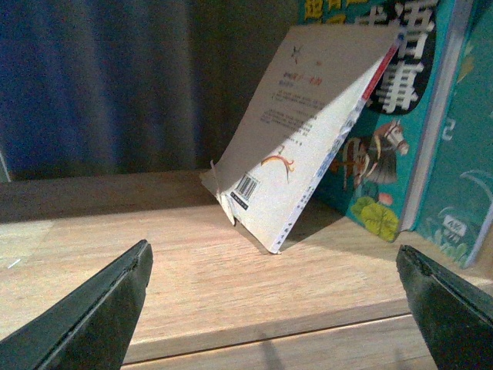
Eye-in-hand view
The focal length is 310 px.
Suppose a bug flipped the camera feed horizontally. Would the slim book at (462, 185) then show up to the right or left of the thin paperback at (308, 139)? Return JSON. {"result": "left"}
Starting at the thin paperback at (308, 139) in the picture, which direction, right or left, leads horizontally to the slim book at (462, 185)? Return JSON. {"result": "right"}
